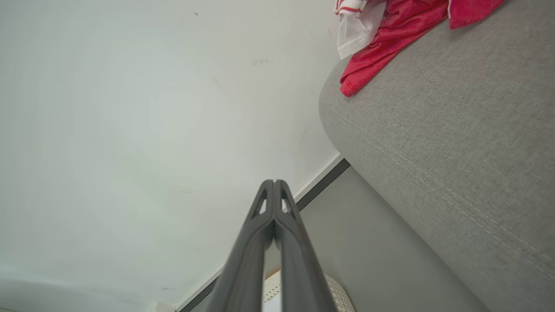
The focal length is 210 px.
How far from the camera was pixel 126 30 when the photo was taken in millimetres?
428

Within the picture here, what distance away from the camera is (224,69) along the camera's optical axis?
506 mm

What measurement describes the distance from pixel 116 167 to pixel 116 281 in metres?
0.53

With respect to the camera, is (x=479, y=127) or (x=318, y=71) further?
(x=318, y=71)

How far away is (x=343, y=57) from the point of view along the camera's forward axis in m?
0.32

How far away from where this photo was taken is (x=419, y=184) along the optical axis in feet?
0.67

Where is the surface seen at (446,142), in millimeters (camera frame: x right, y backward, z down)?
(150, -180, -27)

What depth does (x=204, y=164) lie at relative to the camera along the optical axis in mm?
623

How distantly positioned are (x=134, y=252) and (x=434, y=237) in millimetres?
890

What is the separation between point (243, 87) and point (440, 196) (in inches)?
19.07

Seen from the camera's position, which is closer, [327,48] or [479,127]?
[479,127]

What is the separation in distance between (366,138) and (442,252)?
0.15 metres

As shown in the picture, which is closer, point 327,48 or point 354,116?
point 354,116

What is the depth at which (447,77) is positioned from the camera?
0.19 metres

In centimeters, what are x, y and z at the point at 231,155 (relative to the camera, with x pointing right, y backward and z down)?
(-13.4, -62.4, -5.1)

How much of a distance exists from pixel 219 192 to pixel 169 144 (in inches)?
8.18

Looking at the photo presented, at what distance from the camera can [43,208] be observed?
0.59 m

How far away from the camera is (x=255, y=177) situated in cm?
68.1

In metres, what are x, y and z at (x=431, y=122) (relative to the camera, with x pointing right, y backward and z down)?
(0.148, -0.196, -0.048)

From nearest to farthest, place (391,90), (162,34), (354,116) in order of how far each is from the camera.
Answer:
(391,90) < (354,116) < (162,34)

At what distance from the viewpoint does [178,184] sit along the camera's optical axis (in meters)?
0.64

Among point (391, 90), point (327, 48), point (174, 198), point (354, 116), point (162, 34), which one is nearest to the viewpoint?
point (391, 90)

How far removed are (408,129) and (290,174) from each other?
19.46 inches
